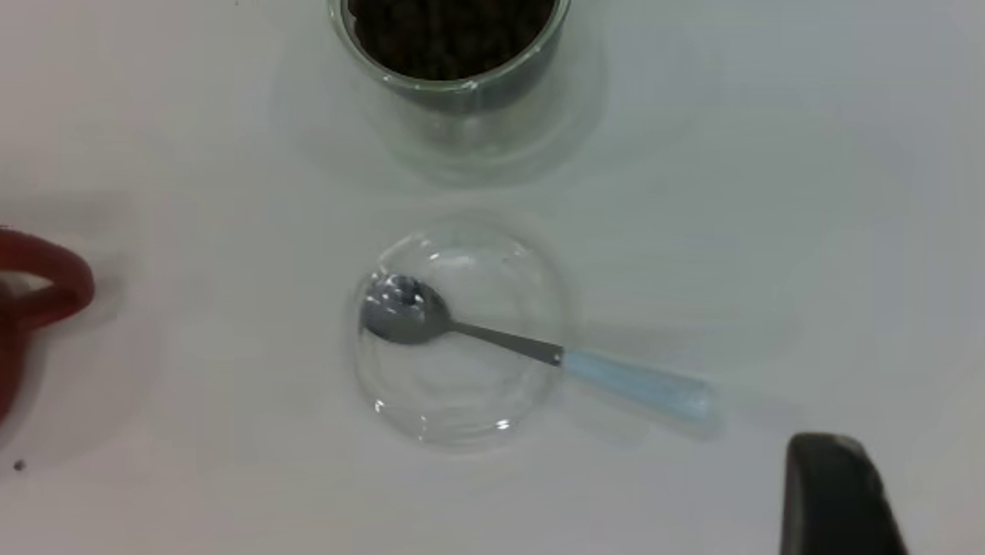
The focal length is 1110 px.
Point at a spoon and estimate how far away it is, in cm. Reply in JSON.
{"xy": [405, 312], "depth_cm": 42.6}
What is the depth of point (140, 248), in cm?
45.7
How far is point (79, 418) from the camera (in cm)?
43.0
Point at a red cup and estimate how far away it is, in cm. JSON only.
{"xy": [26, 312], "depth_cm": 42.8}
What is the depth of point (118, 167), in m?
0.473
